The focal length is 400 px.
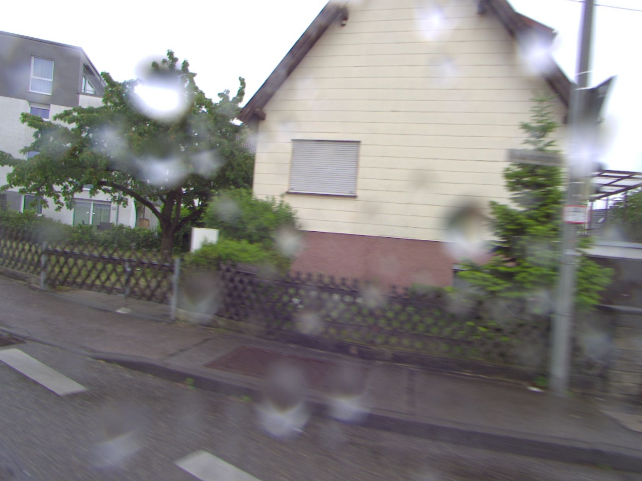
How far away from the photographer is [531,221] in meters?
5.98

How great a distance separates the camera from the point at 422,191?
9.09 m

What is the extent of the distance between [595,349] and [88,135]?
40.1 feet

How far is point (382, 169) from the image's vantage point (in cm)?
930

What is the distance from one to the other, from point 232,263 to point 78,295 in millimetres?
3836

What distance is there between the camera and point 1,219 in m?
16.9

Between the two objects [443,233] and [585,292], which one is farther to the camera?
[443,233]

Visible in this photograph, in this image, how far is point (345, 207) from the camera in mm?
9520

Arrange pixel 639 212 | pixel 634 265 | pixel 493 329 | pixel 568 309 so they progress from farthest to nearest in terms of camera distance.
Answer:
pixel 639 212
pixel 634 265
pixel 493 329
pixel 568 309

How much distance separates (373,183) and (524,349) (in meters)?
5.40

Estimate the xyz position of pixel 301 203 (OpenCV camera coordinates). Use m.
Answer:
(-0.47, -0.89, 9.79)

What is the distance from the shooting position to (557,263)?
17.1ft

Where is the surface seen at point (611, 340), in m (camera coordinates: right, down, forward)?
(3.55, 1.18, 4.76)

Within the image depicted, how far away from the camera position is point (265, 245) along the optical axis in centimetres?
696

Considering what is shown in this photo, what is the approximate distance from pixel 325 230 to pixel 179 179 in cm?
516

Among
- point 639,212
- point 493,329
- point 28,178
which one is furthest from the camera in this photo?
point 639,212

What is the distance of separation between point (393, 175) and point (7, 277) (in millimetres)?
8172

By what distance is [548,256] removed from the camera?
5.23 metres

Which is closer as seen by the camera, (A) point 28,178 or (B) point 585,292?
(B) point 585,292

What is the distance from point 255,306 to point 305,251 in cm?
430

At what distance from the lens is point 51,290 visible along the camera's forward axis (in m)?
7.27

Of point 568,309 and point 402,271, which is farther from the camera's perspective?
point 402,271

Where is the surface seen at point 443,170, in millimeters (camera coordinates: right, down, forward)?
(2767, -1516, 8989)
